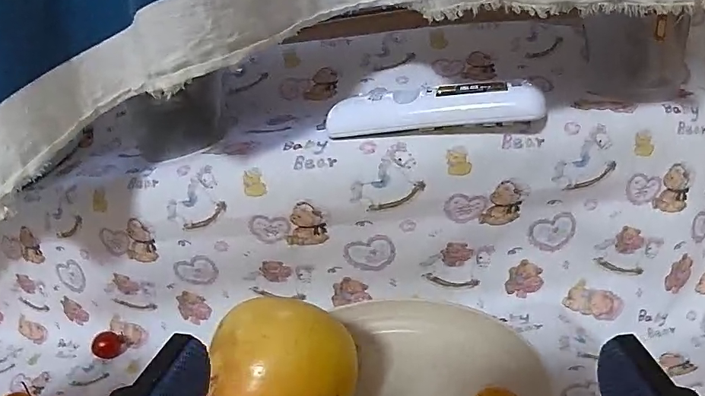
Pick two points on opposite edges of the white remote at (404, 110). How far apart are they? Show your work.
True size ≈ 13.8 cm
Edge pixels: (326, 118), (545, 98)
Apparent size = √((545 - 326)² + (118 - 98)²) = 220 px
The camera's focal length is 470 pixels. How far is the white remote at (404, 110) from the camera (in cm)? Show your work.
Depth = focal length × true size / apparent size = 470 × 13.8 / 220 = 29.5 cm
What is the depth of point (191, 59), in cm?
21.3
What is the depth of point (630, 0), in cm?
20.1
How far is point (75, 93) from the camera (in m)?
0.23
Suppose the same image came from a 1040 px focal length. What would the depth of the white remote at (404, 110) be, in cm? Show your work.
Depth = focal length × true size / apparent size = 1040 × 13.8 / 220 = 65.2 cm
